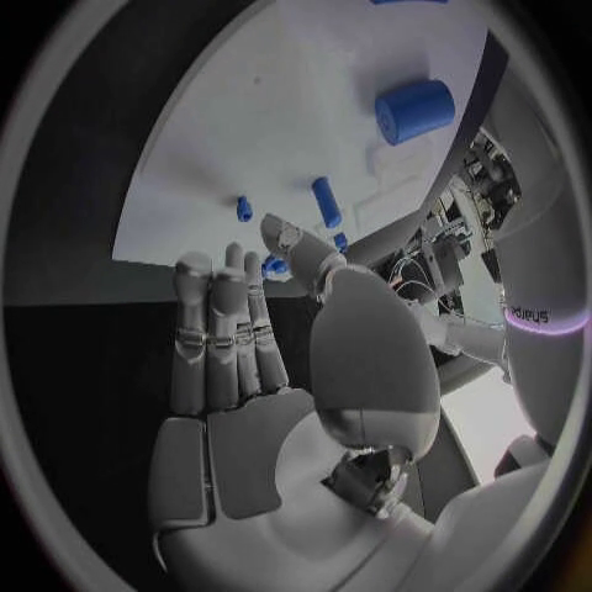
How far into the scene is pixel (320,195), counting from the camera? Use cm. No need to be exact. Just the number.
14
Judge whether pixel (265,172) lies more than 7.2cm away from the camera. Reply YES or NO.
YES
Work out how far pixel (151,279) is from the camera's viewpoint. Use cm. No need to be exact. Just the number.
20
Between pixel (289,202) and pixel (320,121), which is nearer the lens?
pixel (320,121)
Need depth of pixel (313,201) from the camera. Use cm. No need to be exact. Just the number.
19
